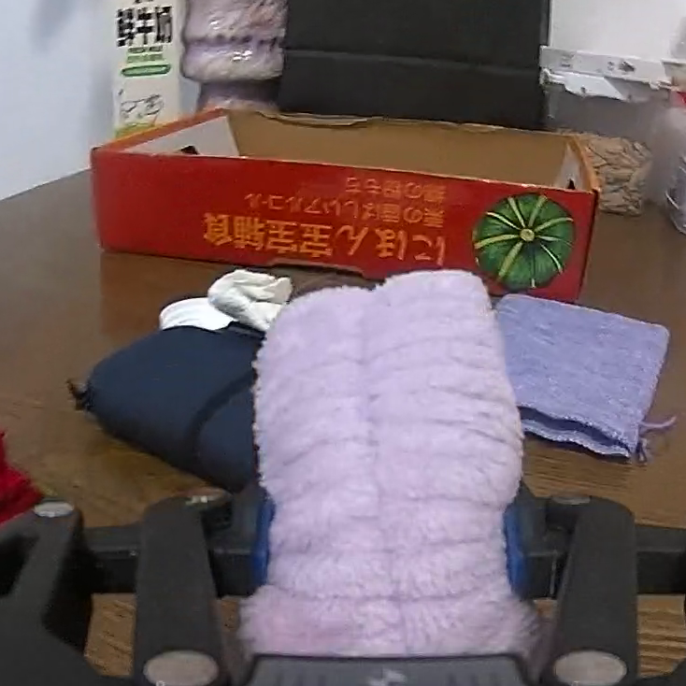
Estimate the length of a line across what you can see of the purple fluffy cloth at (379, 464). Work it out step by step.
Real size ≈ 4.3 cm
Edge pixels: (259, 467), (521, 461)
Apparent size = √((521 − 259)² + (467 − 461)²) = 262 px
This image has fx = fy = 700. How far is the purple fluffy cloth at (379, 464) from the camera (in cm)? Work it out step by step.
Depth = focal length × real size ÷ apparent size = 700 × 4.3 ÷ 262 = 11.5 cm
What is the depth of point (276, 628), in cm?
9.1
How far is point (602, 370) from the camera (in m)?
0.32
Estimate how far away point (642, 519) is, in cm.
22.5
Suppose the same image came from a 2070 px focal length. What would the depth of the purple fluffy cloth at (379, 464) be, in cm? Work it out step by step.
Depth = focal length × real size ÷ apparent size = 2070 × 4.3 ÷ 262 = 34.0 cm
